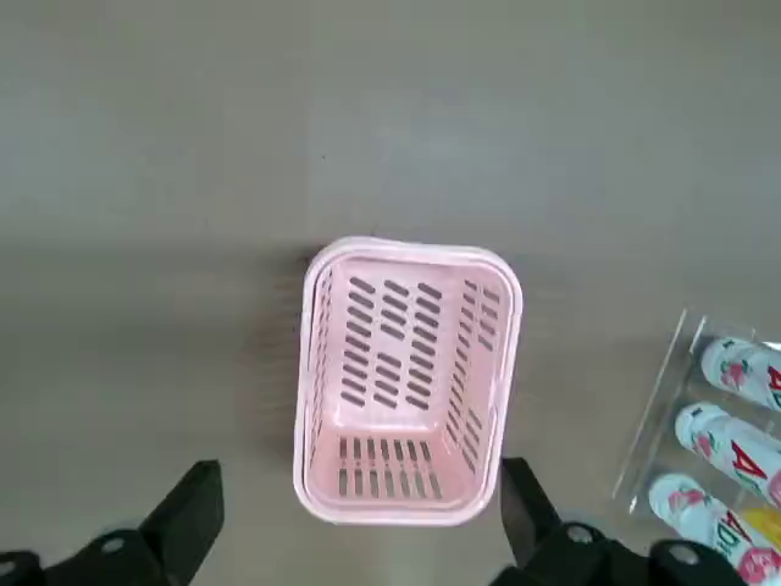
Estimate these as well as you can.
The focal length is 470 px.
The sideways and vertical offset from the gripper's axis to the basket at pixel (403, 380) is 21 mm right and 104 mm down.
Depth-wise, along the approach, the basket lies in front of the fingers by 433 mm.
